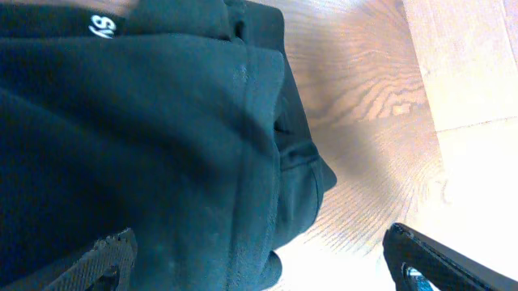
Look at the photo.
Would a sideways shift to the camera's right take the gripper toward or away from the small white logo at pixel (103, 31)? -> Away from
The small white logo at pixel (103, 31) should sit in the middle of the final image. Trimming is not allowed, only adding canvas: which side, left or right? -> Left
